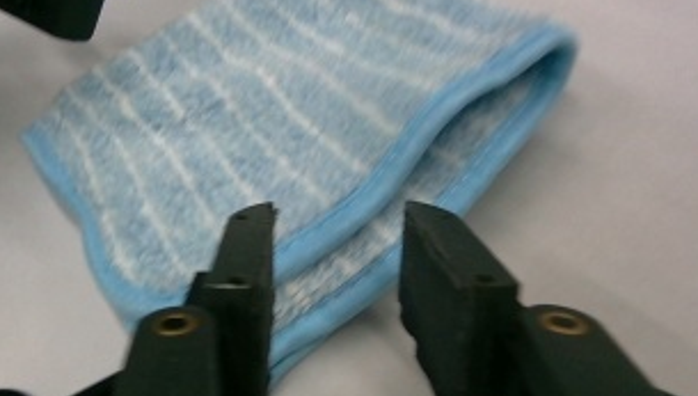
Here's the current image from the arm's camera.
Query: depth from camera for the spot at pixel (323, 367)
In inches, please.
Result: 5 in
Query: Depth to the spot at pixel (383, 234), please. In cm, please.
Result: 14 cm
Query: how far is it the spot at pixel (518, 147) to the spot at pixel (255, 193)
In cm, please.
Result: 8 cm
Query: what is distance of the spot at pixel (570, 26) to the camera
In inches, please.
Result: 8 in
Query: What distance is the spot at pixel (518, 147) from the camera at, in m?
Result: 0.15 m
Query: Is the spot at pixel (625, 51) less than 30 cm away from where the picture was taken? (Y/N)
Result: Y
